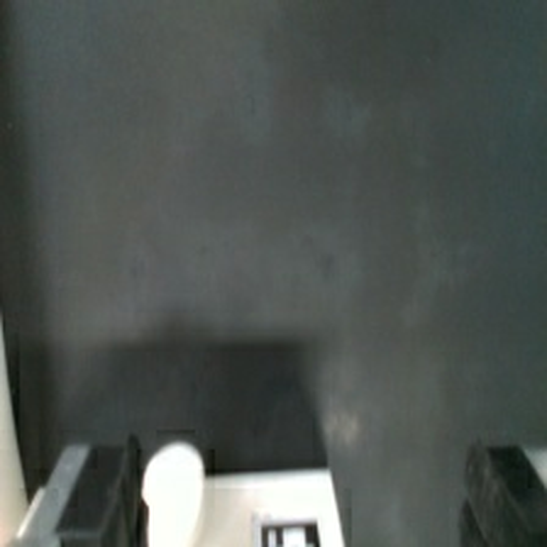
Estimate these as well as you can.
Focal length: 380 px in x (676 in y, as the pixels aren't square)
**The white rounded knob at (172, 484) — depth? Roughly is fine.**
13 centimetres

**The tag at (294, 526) — depth? Roughly is fine.**
14 centimetres

**The surface at (382, 313) — depth? Roughly is fine.**
14 centimetres

